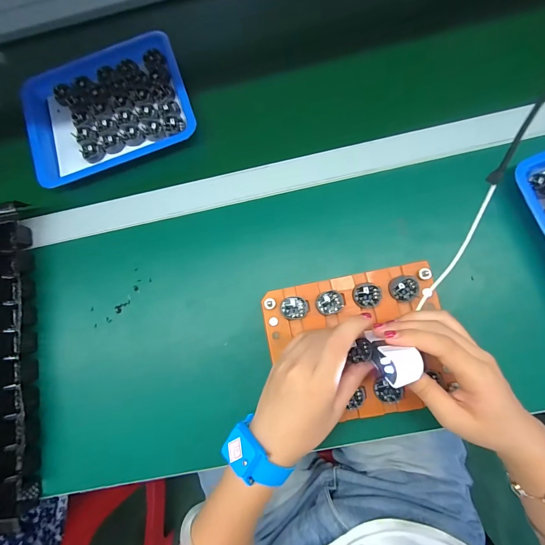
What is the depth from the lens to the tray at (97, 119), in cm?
42.6
